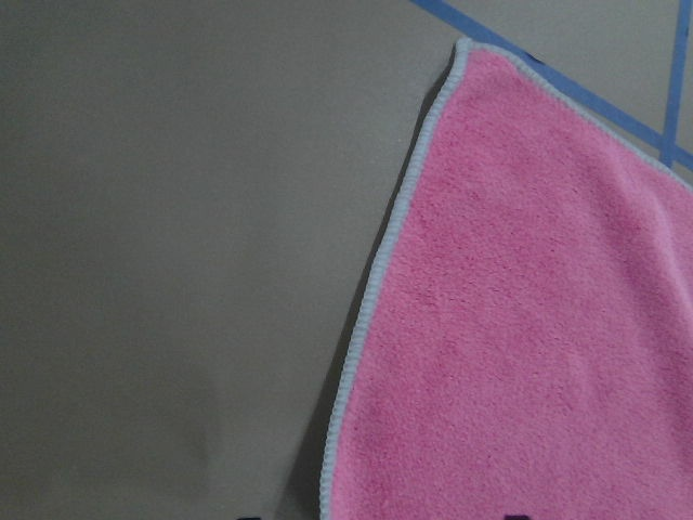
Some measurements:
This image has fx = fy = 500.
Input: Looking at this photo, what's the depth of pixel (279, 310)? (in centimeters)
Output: Roughly 19.6 cm.
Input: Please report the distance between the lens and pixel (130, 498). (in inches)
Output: Roughly 6.7 in.
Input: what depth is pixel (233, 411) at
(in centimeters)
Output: Roughly 18.4 cm.
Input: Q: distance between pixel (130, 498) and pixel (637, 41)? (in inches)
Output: Roughly 13.3 in.
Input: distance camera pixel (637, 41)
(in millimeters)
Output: Roughly 287 mm.
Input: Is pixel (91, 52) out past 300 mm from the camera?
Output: Nope.
